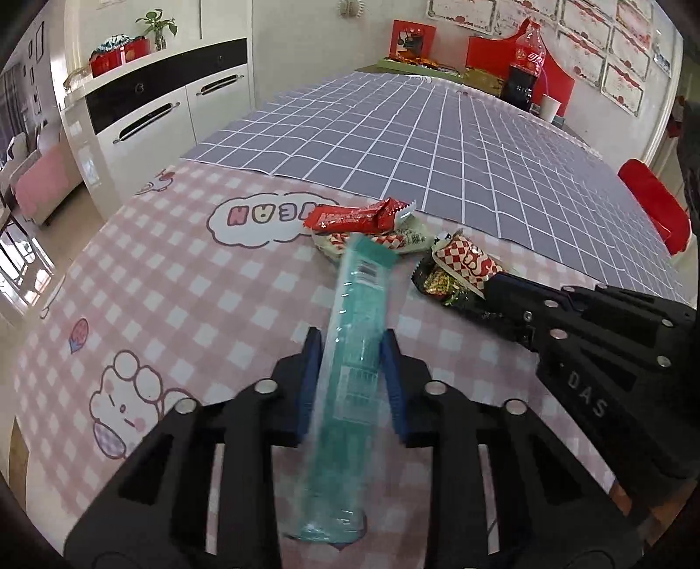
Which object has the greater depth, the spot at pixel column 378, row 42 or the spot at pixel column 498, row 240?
The spot at pixel column 378, row 42.
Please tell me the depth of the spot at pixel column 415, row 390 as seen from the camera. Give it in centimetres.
~7.9 centimeters.
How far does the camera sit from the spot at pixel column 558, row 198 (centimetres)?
~25.4 centimeters.
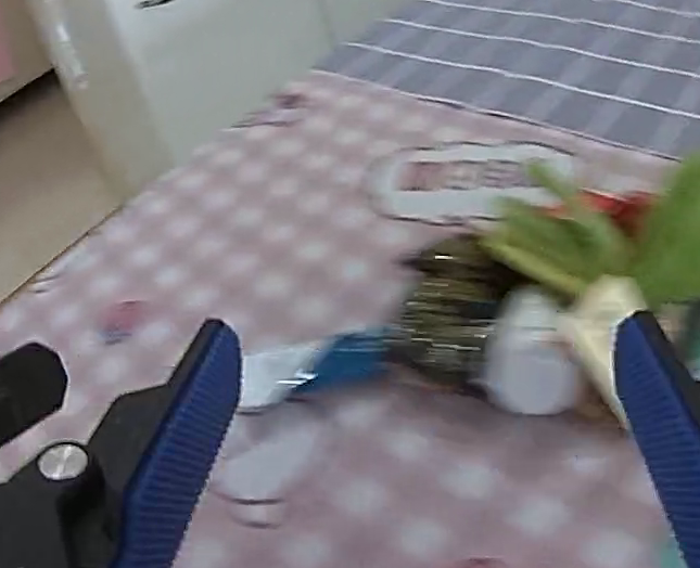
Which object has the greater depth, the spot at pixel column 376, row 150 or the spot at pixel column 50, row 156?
The spot at pixel column 50, row 156.
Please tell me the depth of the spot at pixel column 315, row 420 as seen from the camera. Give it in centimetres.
~22.4 centimeters.
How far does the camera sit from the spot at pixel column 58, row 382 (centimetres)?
~15.9 centimeters.
